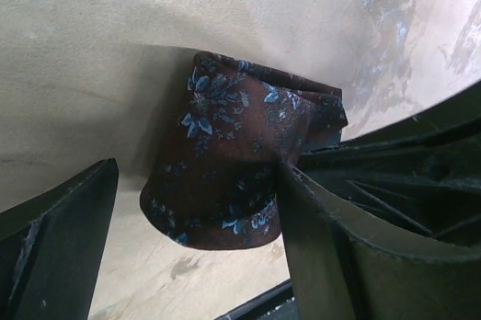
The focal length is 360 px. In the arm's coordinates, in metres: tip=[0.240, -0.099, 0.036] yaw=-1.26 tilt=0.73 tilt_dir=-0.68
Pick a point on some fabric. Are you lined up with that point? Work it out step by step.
Fabric: pixel (248, 116)
Going straight down, the gripper lands at: (194, 166)
Error right in the image: about 0.016 m
Error up in the image: about 0.025 m
Image right, in the arm's axes = (cos(yaw), sin(yaw)) = (cos(-1.26), sin(-1.26)) = (0.306, -0.952)
Image up, in the arm's axes = (-sin(yaw), cos(yaw)) = (0.952, 0.306)
Move = error right * image right + error up * image up = 0.016 * (0.306, -0.952) + 0.025 * (0.952, 0.306) = (0.029, -0.008) m
Target = tip + move = (0.240, -0.099) + (0.029, -0.008) = (0.269, -0.107) m
Distance to move = sqrt(0.029^2 + (-0.008)^2) = 0.030 m
Lined up (within 0.02 m)? 0.030 >= 0.02, so no
